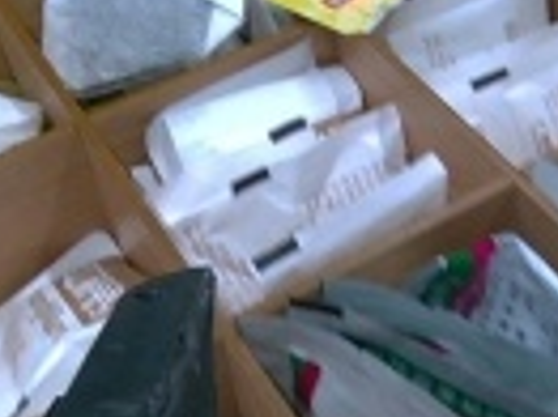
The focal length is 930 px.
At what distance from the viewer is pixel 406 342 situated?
6.53 inches

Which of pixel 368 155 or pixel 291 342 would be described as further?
pixel 368 155

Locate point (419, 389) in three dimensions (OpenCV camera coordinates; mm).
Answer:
(25, 32, 160)

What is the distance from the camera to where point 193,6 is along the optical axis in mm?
232

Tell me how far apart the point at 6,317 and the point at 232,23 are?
3.58 inches

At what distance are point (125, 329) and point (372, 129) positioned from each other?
0.144 m

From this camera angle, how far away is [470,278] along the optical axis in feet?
0.595

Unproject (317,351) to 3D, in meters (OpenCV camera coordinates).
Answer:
(0.007, 0.027, 0.172)

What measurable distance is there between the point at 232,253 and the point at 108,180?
40 mm

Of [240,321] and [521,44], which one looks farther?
[521,44]

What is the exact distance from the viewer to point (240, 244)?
192 mm

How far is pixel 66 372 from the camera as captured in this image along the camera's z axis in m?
0.184

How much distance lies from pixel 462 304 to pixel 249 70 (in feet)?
0.272

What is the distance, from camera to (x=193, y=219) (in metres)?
0.214

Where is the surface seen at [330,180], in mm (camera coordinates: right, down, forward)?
(12, -6, 216)

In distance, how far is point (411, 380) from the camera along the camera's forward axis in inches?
6.51

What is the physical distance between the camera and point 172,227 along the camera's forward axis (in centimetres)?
21.9

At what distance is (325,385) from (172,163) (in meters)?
0.074

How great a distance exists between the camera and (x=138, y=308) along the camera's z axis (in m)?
0.091

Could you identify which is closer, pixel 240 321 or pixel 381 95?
pixel 240 321
